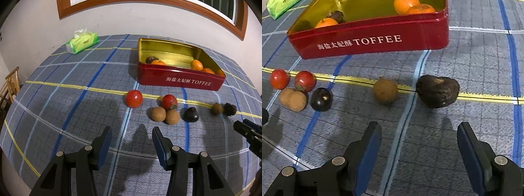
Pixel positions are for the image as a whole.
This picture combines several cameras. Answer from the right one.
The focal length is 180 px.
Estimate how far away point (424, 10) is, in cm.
21.5
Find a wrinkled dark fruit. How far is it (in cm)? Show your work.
Location: (438, 91)
Edges: (415, 89), (458, 95)
Apparent size = sqrt((458 - 415)^2 + (95 - 89)^2) = 43 px
Actual size: about 3.8 cm
Depth = focal length * actual size / apparent size = 180 * 3.8 / 43 = 15.9 cm
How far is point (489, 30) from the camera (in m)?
0.23
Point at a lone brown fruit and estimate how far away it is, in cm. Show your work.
Location: (385, 91)
Edges: (372, 89), (398, 94)
Apparent size = sqrt((398 - 372)^2 + (94 - 89)^2) = 26 px
Actual size: about 2.5 cm
Depth = focal length * actual size / apparent size = 180 * 2.5 / 26 = 17.3 cm
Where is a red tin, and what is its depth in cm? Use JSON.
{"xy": [373, 41], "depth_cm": 20.9}
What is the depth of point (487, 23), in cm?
23.6
